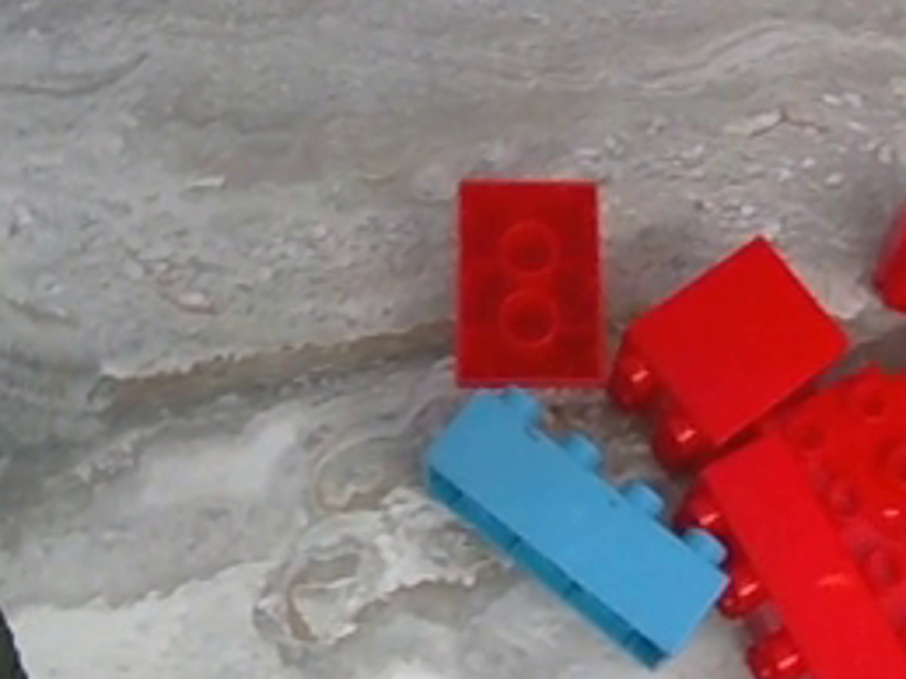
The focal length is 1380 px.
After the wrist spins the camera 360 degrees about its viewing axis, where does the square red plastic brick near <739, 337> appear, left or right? Right.
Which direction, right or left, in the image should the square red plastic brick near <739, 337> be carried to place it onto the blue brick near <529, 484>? Left.
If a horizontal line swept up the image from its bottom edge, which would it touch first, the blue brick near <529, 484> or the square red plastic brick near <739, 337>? The blue brick.
